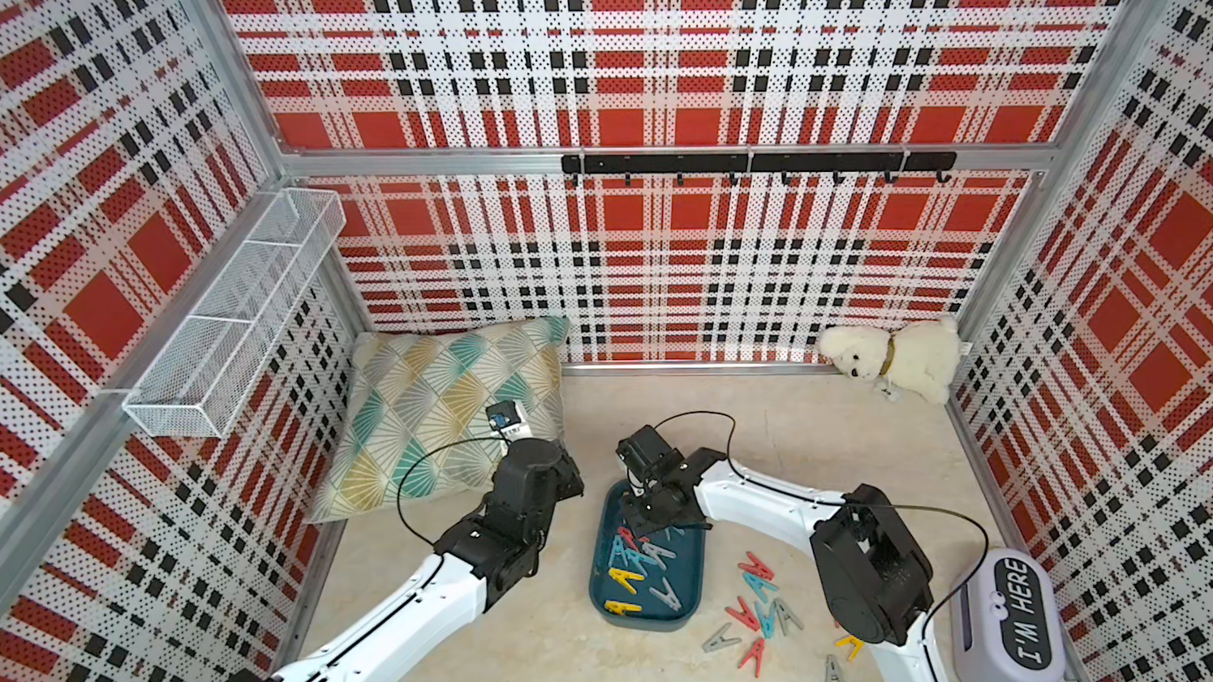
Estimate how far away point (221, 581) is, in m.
0.807
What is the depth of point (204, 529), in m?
0.776
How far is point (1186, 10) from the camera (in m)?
0.727
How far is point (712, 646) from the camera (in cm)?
86.9
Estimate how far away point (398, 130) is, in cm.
89.3
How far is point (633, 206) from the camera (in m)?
1.008
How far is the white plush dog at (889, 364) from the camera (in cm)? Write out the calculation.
Edges: (889, 328), (889, 400)
True size ≈ 14.3 cm
Apparent size = 400 - 328 = 72 px
Focal length ≈ 590 px
Depth = focal length * true size / apparent size = 590 * 14.3 / 72 = 117.2 cm
